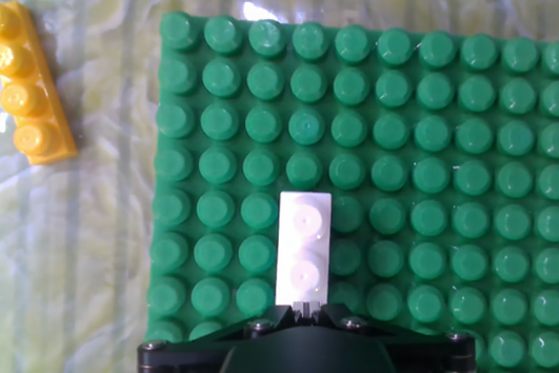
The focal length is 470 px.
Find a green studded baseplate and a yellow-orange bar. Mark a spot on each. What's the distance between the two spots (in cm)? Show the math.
Green studded baseplate: pixel (467, 137), depth ≈ 35.5 cm
Yellow-orange bar: pixel (14, 56), depth ≈ 35.6 cm
Gap in the image plane ≈ 34.3 cm
Depth gap = 35.6 − 35.5 = 0.1 cm
Total distance = √(gap in the image plane² + depth gap²) = √(34.3² + 0.1²) = 34.3 cm
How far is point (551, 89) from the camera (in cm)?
36.0
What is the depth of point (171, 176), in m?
0.340
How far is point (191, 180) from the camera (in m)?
0.347
